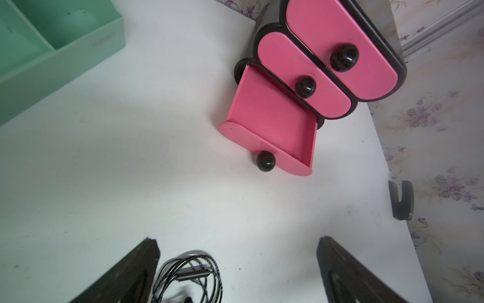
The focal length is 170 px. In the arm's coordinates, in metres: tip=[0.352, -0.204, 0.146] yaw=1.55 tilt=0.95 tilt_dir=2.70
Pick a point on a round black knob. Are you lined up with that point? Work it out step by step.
Round black knob: at (345, 56)
Going straight down, the gripper lands at: (183, 231)
Offset right in the picture: about 0.127 m
Offset up in the picture: about 0.179 m
Picture right, in the arm's axes = (cos(yaw), sin(yaw)) = (cos(1.55), sin(1.55)) = (0.021, 1.000)
Picture up, in the arm's axes = (-sin(yaw), cos(yaw)) = (-1.000, 0.021)
Move = offset right * picture right + offset up * picture up = 0.127 * (0.021, 1.000) + 0.179 * (-1.000, 0.021) = (-0.176, 0.131) m
New position = tip + move = (0.352, -0.204) + (-0.176, 0.131) = (0.176, -0.073) m
Distance to move = sqrt((-0.176)^2 + 0.131^2) = 0.219 m
Lined up (within 0.02 m)? 0.219 >= 0.02, so no
